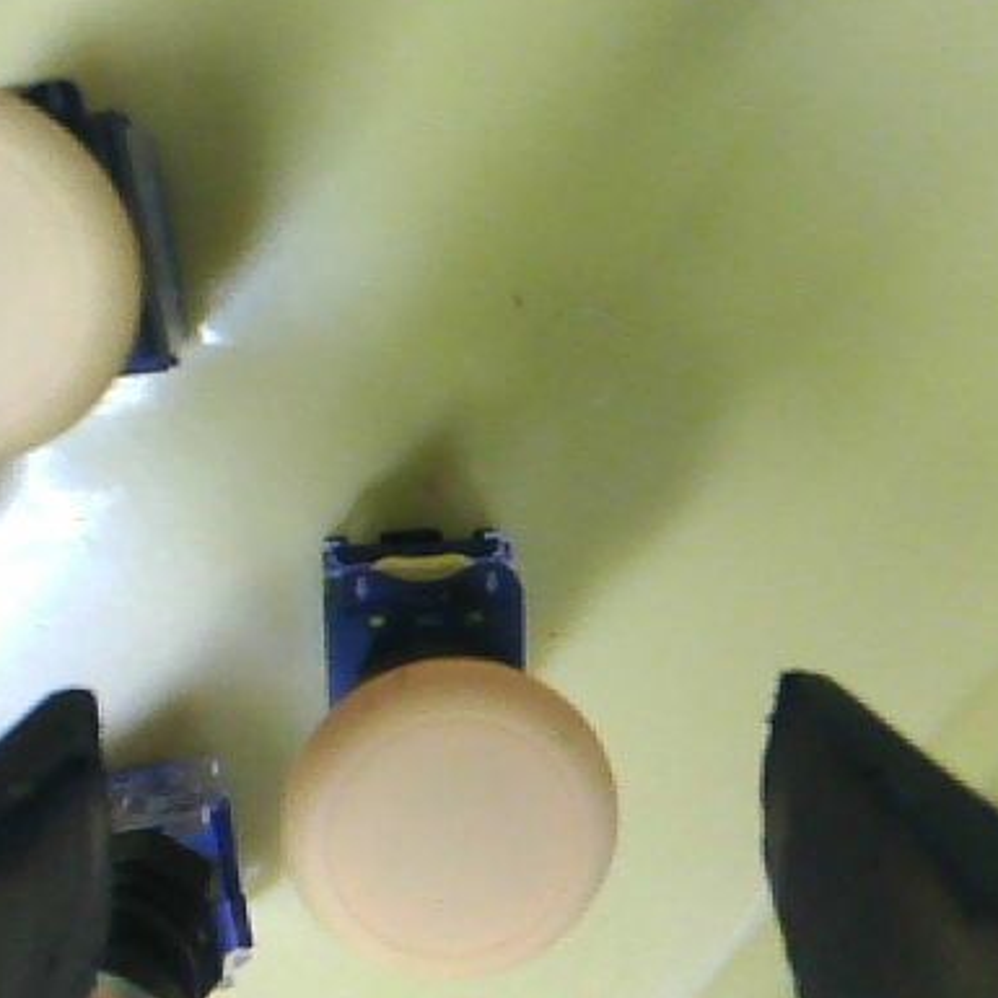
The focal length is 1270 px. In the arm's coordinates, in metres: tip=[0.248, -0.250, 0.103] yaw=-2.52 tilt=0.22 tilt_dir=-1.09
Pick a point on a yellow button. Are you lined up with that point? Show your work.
Yellow button: pixel (452, 797)
Going straight down, the gripper lands at: (457, 679)
Gap right in the picture ~ -0.002 m
Gap up in the picture ~ -0.012 m
Picture right, in the arm's axes = (cos(yaw), sin(yaw)) = (cos(-2.52), sin(-2.52)) = (-0.813, -0.582)
Picture up, in the arm's axes = (-sin(yaw), cos(yaw)) = (0.582, -0.813)
Move = gap right * picture right + gap up * picture up = -0.002 * (-0.813, -0.582) + (-0.012) * (0.582, -0.813) = (-0.005, 0.011) m
Goal = tip + move = (0.248, -0.250) + (-0.005, 0.011) = (0.243, -0.239) m
Distance to move = sqrt((-0.005)**2 + 0.011**2) = 0.012 m
Lined up (within 0.02 m)? 0.012 < 0.02, so yes
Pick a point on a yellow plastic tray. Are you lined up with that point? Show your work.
Yellow plastic tray: pixel (763, 226)
Going straight down, the gripper lands at: (457, 679)
Gap right in the picture ~ 0.052 m
Gap up in the picture ~ 0.051 m
Picture right, in the arm's axes = (cos(yaw), sin(yaw)) = (cos(-2.52), sin(-2.52)) = (-0.813, -0.582)
Picture up, in the arm's axes = (-sin(yaw), cos(yaw)) = (0.582, -0.813)
Move = gap right * picture right + gap up * picture up = 0.052 * (-0.813, -0.582) + 0.051 * (0.582, -0.813) = (-0.013, -0.072) m
Goal = tip + move = (0.248, -0.250) + (-0.013, -0.072) = (0.235, -0.322) m
Distance to move = sqrt((-0.013)**2 + (-0.072)**2) = 0.073 m
Lined up (within 0.02 m)? 0.073 >= 0.02, so no
